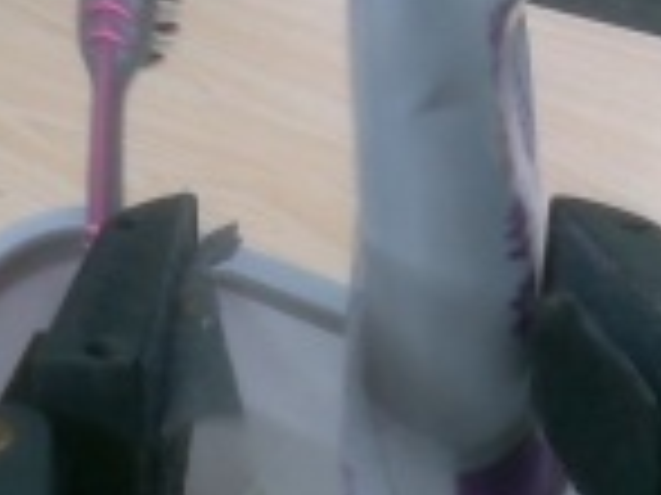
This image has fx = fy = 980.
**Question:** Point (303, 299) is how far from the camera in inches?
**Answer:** 6.4 inches

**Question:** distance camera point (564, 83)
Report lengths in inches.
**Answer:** 15.0 inches

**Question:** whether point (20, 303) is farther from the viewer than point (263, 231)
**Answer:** No

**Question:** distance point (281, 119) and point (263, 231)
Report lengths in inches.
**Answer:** 2.5 inches

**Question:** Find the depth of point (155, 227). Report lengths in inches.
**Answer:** 3.8 inches

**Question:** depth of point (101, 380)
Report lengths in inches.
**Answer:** 2.8 inches

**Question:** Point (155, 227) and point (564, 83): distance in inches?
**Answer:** 12.2 inches

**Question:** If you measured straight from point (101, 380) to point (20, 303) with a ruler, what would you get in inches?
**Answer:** 4.5 inches

